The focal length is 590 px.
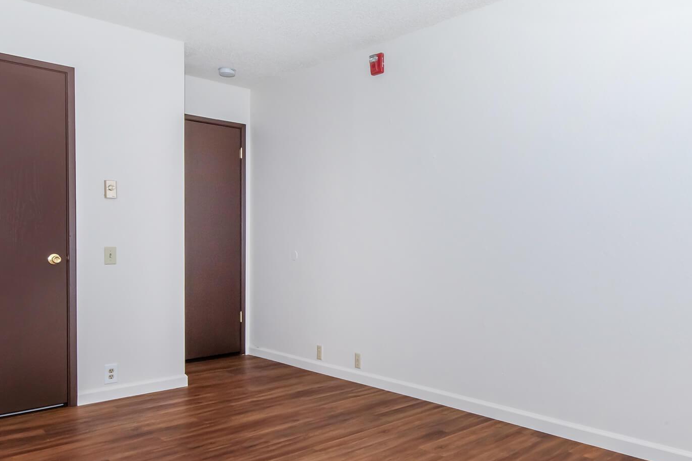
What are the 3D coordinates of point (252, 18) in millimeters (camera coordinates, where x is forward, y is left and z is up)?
(4285, 644, 1493)

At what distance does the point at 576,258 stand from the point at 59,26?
12.6 ft

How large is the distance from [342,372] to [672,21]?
356 centimetres

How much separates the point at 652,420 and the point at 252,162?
14.4 feet

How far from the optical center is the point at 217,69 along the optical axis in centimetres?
559

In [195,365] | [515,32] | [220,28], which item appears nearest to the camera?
[515,32]

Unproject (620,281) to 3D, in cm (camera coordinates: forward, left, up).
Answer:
(321, -156, -29)

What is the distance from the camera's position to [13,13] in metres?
4.15

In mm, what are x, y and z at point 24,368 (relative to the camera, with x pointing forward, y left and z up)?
(4143, 2148, -933)

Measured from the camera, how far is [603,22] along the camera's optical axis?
10.9ft

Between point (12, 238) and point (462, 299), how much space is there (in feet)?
10.0

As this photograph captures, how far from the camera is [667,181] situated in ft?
9.95

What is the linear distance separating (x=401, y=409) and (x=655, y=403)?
1714mm

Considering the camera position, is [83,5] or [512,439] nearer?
[512,439]

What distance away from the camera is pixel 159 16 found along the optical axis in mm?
4331

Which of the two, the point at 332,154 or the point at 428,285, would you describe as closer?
the point at 428,285

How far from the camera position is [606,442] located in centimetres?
323

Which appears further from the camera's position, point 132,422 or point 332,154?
point 332,154

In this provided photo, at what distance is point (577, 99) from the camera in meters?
3.44

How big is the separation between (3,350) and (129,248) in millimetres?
1059

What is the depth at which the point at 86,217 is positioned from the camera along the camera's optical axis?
4431mm

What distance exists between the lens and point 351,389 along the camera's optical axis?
15.4ft

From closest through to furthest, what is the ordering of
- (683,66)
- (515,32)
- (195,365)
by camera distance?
1. (683,66)
2. (515,32)
3. (195,365)
